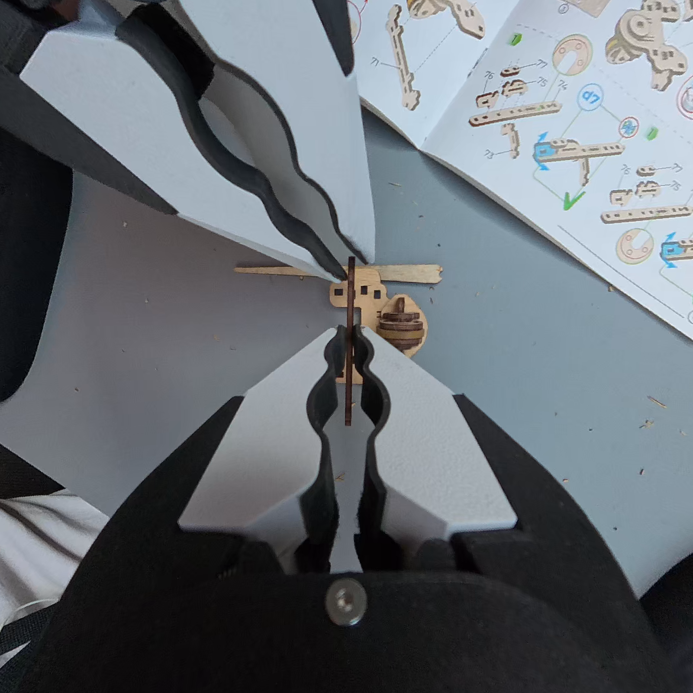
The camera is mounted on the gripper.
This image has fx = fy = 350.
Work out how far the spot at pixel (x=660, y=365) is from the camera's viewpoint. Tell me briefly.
The spot at pixel (x=660, y=365) appears at a camera distance of 156 mm.
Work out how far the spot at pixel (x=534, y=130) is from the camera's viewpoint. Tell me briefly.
The spot at pixel (x=534, y=130) appears at a camera distance of 151 mm.
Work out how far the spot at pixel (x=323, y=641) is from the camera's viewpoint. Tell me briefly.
The spot at pixel (x=323, y=641) appears at a camera distance of 45 mm.
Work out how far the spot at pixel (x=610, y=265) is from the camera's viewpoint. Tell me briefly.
The spot at pixel (x=610, y=265) appears at a camera distance of 155 mm.
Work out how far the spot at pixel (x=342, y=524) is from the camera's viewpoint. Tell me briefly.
The spot at pixel (x=342, y=524) appears at a camera distance of 191 mm.
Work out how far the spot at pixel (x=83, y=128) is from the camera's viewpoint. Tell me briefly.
The spot at pixel (x=83, y=128) appears at a camera distance of 90 mm.
